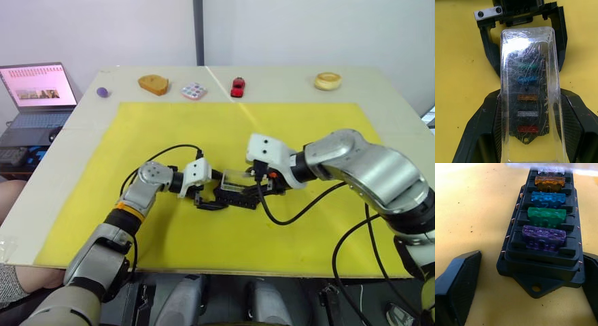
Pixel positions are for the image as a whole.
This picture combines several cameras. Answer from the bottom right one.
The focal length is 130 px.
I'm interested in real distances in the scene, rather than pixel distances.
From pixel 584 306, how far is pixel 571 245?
42 mm

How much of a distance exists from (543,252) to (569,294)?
36 mm

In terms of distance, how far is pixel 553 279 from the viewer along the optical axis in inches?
3.20

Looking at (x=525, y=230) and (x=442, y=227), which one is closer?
(x=525, y=230)

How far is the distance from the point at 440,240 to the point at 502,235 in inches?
2.19

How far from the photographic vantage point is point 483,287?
0.090 meters

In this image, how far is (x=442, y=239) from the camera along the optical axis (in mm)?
115

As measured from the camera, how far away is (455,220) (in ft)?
0.418

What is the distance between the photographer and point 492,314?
8.1 centimetres

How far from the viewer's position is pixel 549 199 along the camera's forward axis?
0.320 feet

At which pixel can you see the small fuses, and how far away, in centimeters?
(544, 236), 7.3 centimeters

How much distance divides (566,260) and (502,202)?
0.309 feet

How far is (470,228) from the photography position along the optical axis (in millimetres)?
121

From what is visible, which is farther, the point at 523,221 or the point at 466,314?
the point at 523,221

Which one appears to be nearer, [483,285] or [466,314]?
[466,314]

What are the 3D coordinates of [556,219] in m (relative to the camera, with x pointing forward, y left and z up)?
(0.086, -0.026, 0.016)

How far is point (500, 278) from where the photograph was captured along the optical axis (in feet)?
0.308

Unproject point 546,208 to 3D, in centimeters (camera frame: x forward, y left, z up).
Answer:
(9.8, -2.2, 2.7)
